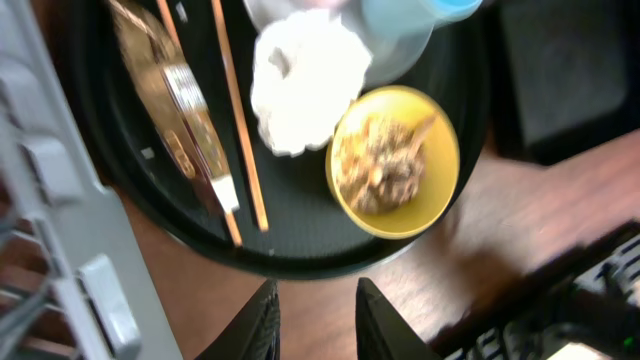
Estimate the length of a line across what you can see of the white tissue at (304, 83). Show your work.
Actual size: about 7.8 cm
Opposite edges: (255, 51), (345, 111)
Size in pixels = sqrt((345 - 255)^2 + (111 - 51)^2) = 108 px
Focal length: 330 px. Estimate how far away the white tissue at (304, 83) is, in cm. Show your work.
Distance = focal length * actual size / size in pixels = 330 * 7.8 / 108 = 23.8 cm
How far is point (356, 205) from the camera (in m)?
0.290
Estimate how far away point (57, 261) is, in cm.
14.9
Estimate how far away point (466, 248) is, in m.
0.357
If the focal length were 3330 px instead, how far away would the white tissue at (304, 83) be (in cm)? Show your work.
Distance = focal length * actual size / size in pixels = 3330 * 7.8 / 108 = 240.5 cm
